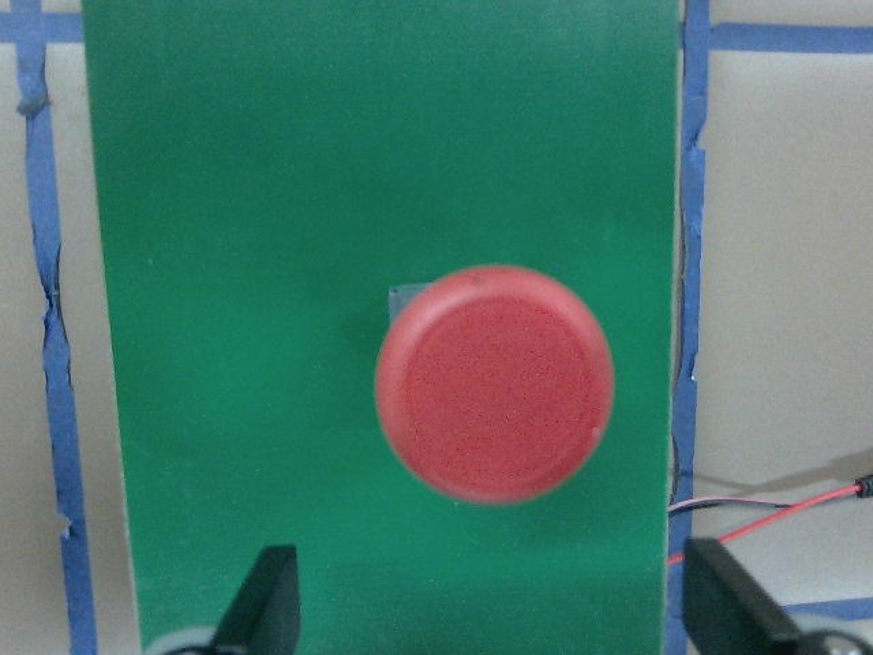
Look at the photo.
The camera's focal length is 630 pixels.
[request] Horizontal and vertical move so the jaws point at the red button @ <495, 381>? Round it. Tell me briefly.
[reply] Jog 0 cm to the right and 5 cm up.
